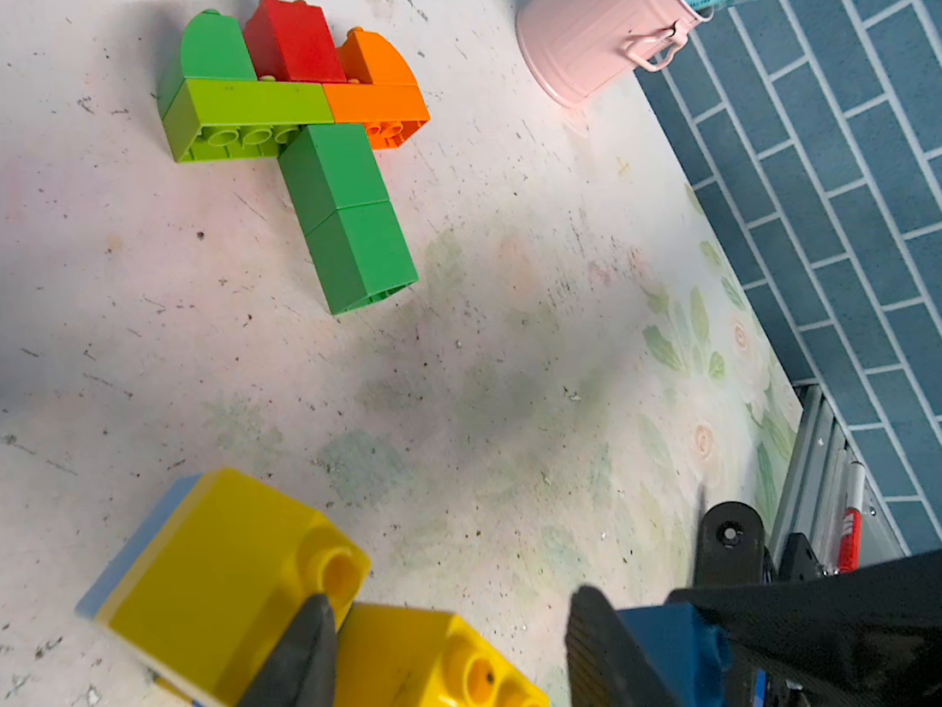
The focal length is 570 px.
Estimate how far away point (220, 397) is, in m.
0.232
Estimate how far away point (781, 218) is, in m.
0.633
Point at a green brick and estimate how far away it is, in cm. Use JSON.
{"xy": [360, 249], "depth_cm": 25.8}
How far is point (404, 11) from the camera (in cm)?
38.2
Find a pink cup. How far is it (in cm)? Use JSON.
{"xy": [611, 14], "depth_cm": 41.2}
